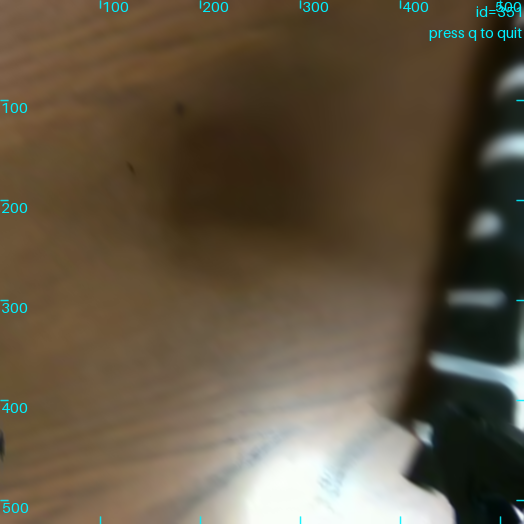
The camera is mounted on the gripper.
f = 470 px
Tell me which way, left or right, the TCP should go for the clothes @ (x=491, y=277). right
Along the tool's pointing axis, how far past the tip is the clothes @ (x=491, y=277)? 10.4 cm
